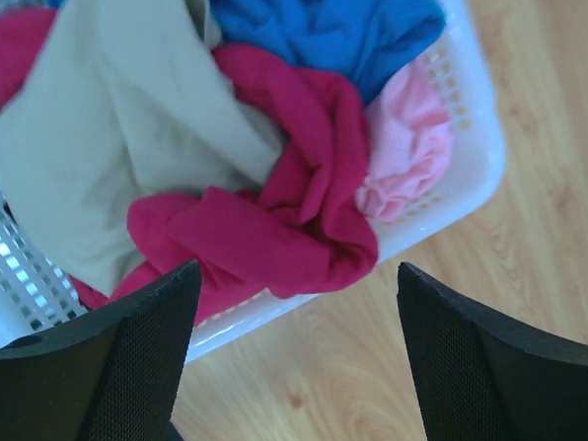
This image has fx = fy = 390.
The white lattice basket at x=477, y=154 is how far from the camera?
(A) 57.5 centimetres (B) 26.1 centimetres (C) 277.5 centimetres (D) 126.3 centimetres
(B)
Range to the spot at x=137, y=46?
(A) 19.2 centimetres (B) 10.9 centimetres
(A)
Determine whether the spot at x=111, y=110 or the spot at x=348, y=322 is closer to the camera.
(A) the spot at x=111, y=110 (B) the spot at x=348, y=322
(A)
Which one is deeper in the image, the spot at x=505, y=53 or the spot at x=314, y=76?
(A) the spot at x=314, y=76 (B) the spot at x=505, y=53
(B)
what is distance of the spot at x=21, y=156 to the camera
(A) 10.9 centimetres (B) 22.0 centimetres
(B)
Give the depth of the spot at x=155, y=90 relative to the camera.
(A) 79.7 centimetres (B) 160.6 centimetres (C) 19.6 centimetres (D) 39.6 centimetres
(C)
